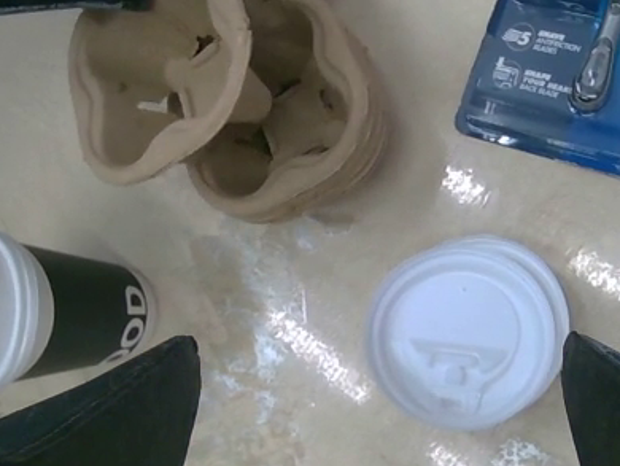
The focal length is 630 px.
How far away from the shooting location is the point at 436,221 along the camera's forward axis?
346 millimetres

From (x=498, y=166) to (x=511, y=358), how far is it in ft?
0.34

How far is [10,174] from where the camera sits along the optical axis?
1.666 ft

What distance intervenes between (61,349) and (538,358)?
0.829ft

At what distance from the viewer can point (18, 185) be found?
50.2 centimetres

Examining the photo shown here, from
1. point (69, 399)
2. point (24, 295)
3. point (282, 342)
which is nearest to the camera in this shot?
point (69, 399)

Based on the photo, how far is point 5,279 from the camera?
12.76 inches

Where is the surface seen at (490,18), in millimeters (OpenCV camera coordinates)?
(100, -119, 345)

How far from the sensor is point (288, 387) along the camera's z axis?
0.37m

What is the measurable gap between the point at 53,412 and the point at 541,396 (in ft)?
0.88

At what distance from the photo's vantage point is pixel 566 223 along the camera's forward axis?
313mm

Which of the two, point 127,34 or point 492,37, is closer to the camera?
point 127,34

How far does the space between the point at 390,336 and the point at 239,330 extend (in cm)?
11.8

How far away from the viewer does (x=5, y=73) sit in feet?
1.72

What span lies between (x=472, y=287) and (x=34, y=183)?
1.134 ft

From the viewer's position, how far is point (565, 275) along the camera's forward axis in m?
0.31

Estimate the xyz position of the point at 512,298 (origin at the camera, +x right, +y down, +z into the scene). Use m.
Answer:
(0.102, 0.033, 0.304)

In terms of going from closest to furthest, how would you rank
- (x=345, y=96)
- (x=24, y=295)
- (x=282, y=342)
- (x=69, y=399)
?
(x=69, y=399) → (x=345, y=96) → (x=24, y=295) → (x=282, y=342)

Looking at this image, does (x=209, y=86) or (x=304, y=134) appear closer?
(x=209, y=86)

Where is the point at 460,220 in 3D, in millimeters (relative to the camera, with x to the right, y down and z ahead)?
(83, -7, 339)

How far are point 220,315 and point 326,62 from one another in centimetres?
17.7

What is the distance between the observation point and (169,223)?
0.43 meters

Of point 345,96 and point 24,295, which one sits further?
point 24,295
